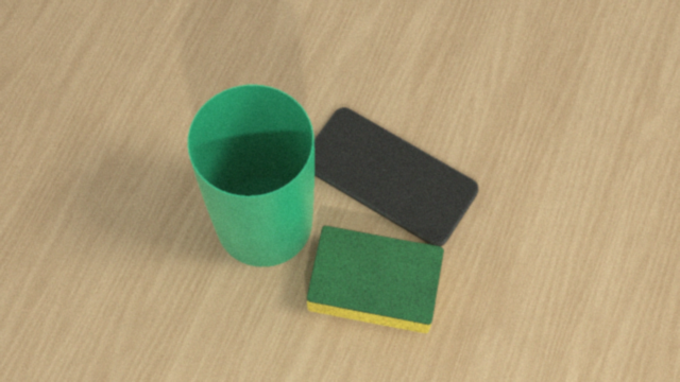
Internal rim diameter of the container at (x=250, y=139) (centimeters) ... 9.3
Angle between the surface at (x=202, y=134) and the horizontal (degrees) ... 89
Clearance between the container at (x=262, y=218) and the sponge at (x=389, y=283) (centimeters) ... 1.1
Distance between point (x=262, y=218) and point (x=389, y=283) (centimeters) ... 13.8
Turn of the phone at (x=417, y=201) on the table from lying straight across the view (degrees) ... 33
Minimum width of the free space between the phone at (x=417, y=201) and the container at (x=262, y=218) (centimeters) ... 1.8
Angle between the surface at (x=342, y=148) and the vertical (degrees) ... 90
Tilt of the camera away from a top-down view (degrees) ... 24
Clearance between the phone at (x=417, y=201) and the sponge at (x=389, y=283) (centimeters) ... 1.1
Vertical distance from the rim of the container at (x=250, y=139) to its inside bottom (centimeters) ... 16.2
